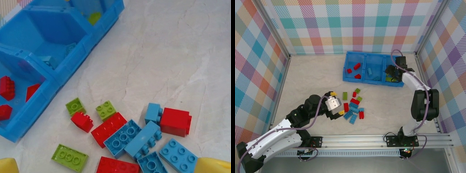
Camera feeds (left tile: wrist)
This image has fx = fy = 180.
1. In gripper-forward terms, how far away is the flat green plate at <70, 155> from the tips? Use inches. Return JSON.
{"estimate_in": 6.9}
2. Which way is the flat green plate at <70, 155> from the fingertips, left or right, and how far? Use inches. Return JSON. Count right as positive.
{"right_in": -2.5}
